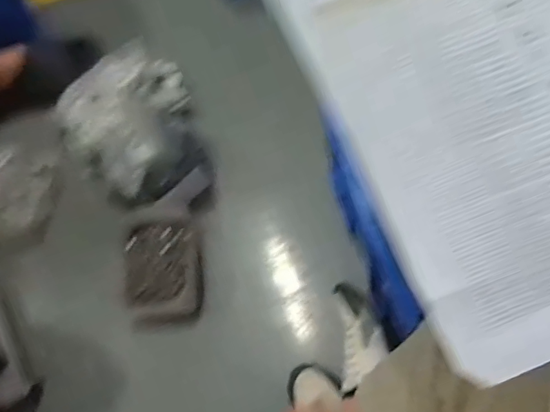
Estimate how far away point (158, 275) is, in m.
0.855
